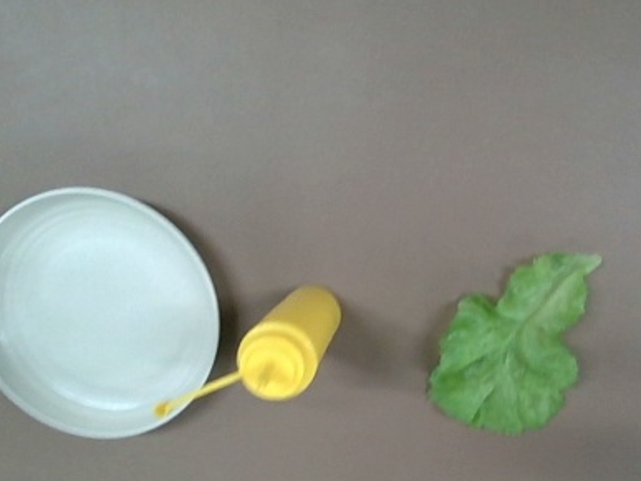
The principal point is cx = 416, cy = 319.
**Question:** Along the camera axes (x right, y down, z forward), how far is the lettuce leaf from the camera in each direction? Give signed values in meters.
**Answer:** (0.070, 0.045, 0.519)

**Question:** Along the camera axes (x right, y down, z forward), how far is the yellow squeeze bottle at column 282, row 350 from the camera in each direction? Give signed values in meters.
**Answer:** (-0.078, 0.018, 0.374)

